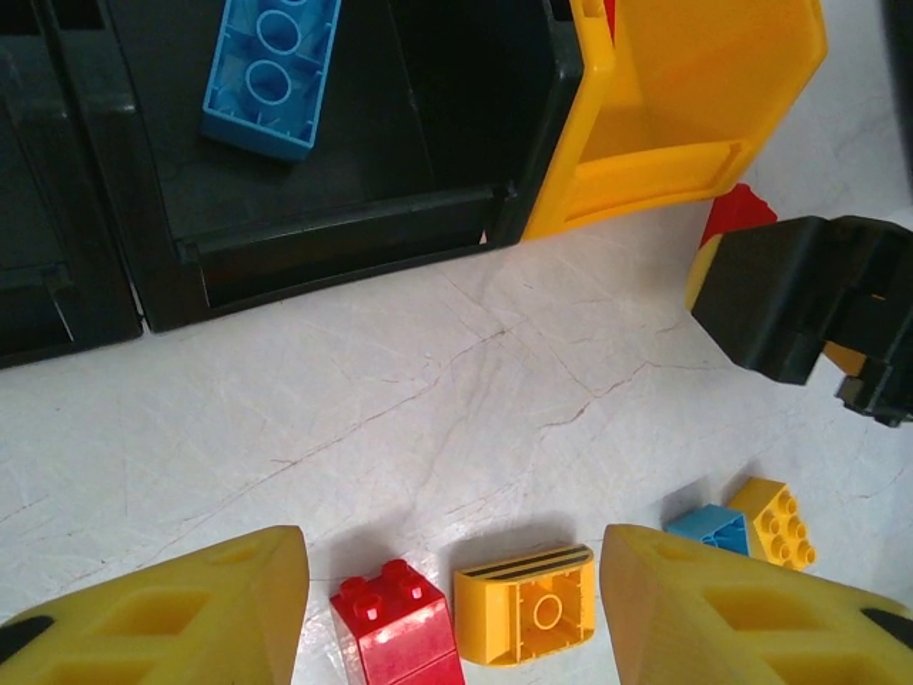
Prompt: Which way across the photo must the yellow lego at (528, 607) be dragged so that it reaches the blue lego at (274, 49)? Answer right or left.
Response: Left.

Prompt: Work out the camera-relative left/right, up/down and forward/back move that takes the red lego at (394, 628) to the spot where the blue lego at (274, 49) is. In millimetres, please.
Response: Left by 34 mm, up by 175 mm and back by 11 mm.

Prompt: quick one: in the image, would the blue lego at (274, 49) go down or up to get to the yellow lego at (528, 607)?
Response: Down.

